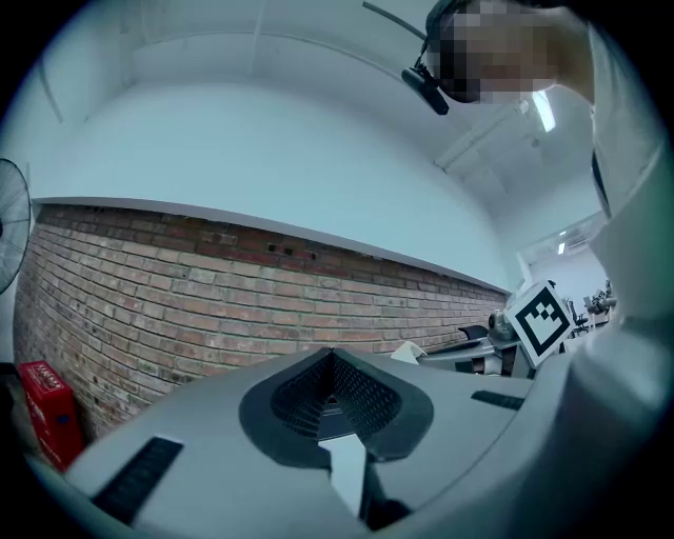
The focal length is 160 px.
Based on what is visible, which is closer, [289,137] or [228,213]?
[228,213]

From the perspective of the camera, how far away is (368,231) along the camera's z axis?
760 mm

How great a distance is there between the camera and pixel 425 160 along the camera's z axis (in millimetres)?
1466

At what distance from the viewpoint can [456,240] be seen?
116.6 centimetres

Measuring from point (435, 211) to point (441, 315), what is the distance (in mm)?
835

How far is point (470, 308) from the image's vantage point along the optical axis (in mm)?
1232

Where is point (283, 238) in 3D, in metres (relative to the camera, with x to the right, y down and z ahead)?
(-0.252, -0.147, 0.730)

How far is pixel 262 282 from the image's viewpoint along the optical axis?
638 mm

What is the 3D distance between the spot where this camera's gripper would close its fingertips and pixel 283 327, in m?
0.588

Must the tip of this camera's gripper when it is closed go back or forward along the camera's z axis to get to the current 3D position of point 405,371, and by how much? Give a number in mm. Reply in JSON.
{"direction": "back", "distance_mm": 37}

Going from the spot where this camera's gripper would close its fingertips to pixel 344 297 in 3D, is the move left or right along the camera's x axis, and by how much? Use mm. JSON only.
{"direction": "right", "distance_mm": 33}

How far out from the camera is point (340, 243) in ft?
2.431

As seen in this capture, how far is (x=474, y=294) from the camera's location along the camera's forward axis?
4.373 feet

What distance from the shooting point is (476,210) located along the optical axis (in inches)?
71.17

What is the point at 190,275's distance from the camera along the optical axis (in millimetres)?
521

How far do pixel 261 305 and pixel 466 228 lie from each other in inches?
74.84

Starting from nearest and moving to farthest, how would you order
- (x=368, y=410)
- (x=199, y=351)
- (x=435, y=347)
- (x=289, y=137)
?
(x=368, y=410) < (x=199, y=351) < (x=289, y=137) < (x=435, y=347)

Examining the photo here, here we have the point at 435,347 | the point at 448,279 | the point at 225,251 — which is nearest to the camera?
the point at 225,251

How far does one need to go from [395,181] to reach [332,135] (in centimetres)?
55.4

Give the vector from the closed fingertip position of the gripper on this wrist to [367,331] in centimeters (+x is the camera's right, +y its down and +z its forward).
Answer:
(14.5, 26.0, 65.1)

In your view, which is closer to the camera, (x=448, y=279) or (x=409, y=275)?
(x=409, y=275)

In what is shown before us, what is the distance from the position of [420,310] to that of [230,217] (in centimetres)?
115.9

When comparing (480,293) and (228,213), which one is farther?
(480,293)

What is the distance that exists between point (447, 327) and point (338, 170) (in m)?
1.317

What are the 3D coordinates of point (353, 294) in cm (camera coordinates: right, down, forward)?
(8.4, 12.8, 79.2)

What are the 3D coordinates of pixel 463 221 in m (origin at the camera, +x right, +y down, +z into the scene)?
(1.357, -0.508, 1.391)

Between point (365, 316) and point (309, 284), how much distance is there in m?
0.330
